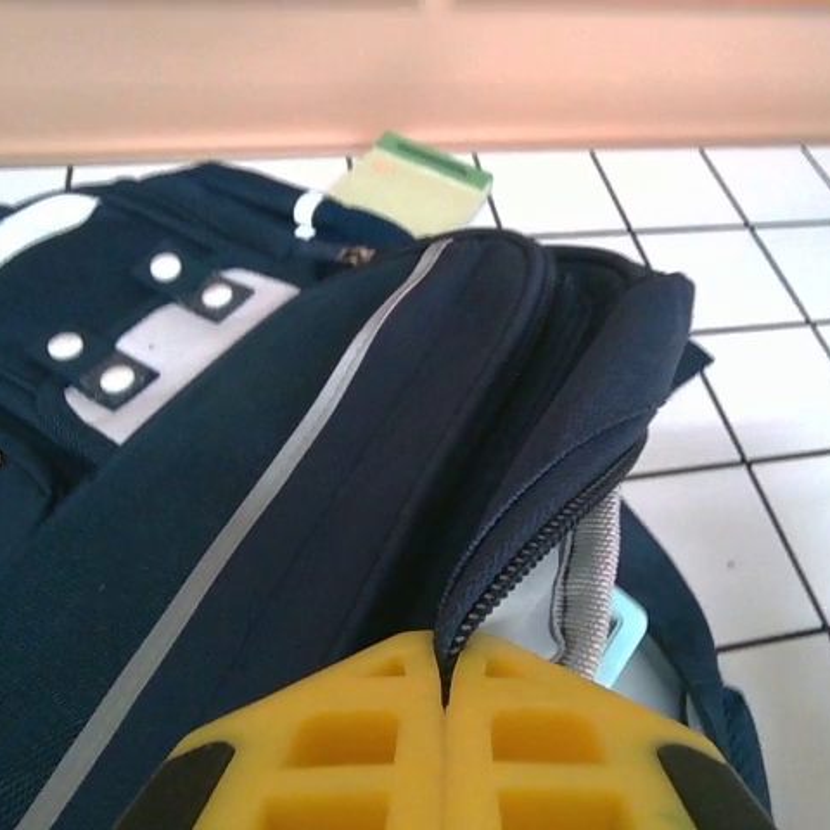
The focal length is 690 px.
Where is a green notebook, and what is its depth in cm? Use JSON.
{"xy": [410, 182], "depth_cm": 49.2}
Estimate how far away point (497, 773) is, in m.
0.060
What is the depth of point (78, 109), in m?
0.489
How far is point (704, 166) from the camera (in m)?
0.567
